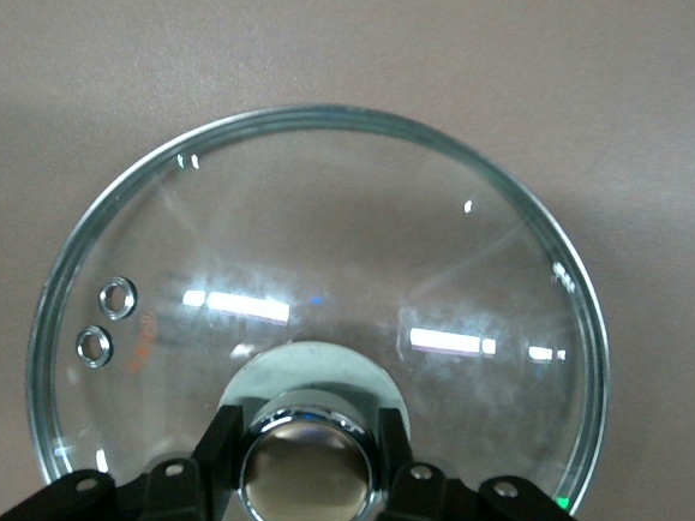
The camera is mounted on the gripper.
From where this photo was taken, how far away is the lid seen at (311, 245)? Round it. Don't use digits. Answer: nineteen centimetres
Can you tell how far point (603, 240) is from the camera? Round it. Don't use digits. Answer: nineteen centimetres
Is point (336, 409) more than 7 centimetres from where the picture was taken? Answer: yep
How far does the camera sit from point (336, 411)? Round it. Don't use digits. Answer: thirteen centimetres
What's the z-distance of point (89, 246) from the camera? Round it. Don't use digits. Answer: nineteen centimetres
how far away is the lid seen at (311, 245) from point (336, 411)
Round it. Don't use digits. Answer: eight centimetres
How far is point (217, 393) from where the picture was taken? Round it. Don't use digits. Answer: twenty centimetres
